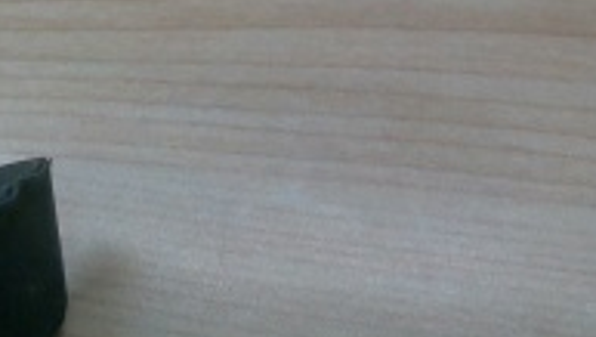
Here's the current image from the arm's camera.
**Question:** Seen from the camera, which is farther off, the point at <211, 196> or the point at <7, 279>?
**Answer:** the point at <211, 196>

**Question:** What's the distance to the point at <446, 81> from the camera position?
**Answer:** approx. 0.113 m

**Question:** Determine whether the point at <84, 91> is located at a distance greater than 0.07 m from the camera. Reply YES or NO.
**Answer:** YES

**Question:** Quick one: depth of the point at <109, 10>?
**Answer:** approx. 0.122 m

